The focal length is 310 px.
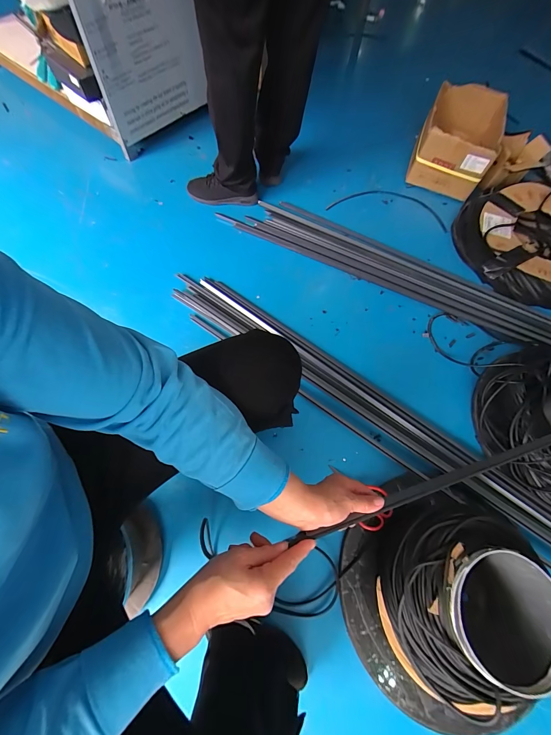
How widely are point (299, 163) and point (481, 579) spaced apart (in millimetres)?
1436

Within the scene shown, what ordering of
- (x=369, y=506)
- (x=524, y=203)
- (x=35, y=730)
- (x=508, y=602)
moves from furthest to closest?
(x=524, y=203), (x=508, y=602), (x=369, y=506), (x=35, y=730)

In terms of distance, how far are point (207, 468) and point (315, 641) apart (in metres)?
0.592

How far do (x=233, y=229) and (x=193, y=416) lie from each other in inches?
37.39

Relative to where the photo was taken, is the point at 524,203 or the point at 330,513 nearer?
the point at 330,513

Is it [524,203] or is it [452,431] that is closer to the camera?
[452,431]

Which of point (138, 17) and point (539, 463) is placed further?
point (138, 17)

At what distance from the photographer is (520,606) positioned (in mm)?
585

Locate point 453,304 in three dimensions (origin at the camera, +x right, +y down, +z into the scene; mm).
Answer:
(590, -209, 1022)

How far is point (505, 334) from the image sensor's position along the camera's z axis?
38.52 inches

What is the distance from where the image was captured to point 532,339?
956 millimetres

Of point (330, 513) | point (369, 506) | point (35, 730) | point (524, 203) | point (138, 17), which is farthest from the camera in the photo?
point (524, 203)

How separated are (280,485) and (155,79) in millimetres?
1344

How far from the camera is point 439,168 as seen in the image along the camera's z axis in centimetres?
113.6

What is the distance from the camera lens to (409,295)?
1.027m

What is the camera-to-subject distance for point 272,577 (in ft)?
1.035

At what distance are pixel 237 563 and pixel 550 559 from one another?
85.5 centimetres

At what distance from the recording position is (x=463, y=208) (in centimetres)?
117.9

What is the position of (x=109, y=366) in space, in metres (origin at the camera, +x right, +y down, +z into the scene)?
(-0.139, -0.001, 0.257)

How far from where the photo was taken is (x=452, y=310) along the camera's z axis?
101.5 centimetres

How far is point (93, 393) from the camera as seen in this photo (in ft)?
0.827

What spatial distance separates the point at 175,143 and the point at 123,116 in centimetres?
21.2

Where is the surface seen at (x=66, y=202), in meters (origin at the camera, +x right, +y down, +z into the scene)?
(-0.730, -0.577, 1.074)
